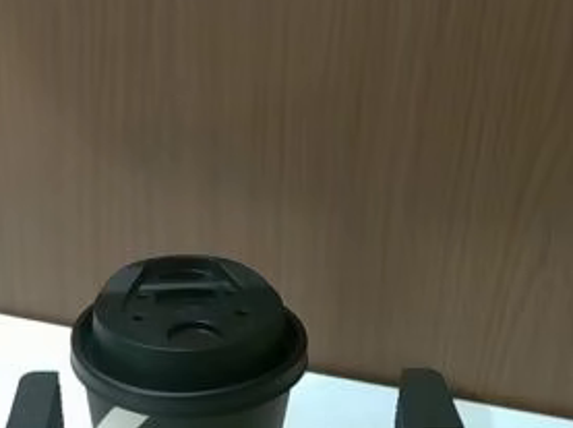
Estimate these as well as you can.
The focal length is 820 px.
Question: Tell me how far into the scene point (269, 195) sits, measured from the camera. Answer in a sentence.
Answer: The depth is 43.6 centimeters.

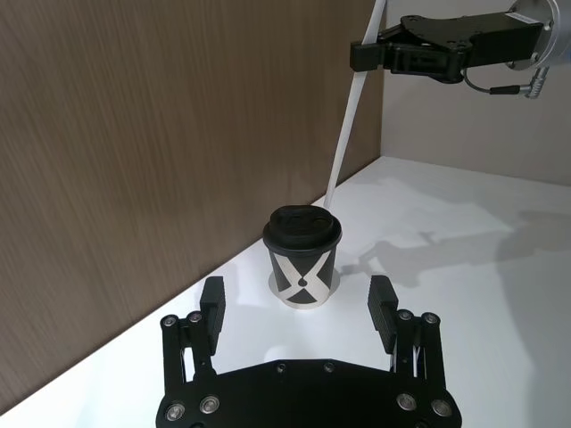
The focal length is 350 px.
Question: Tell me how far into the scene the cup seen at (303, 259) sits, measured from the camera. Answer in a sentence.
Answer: The depth is 37.3 centimeters.

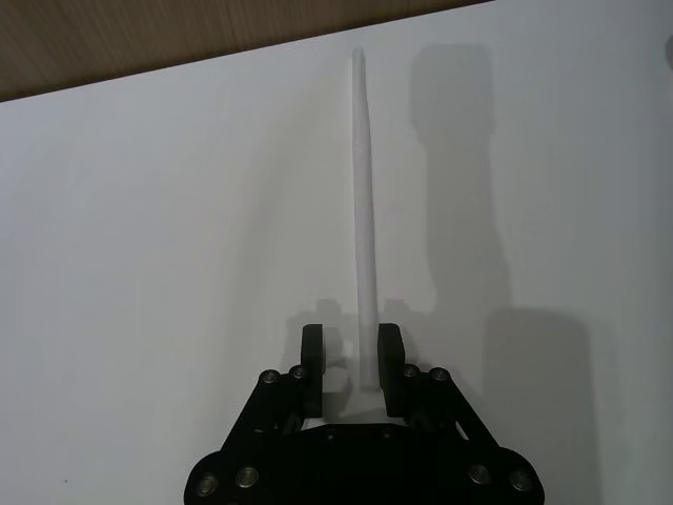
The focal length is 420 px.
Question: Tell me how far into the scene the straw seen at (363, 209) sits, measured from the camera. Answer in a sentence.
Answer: The depth is 21.5 centimeters.

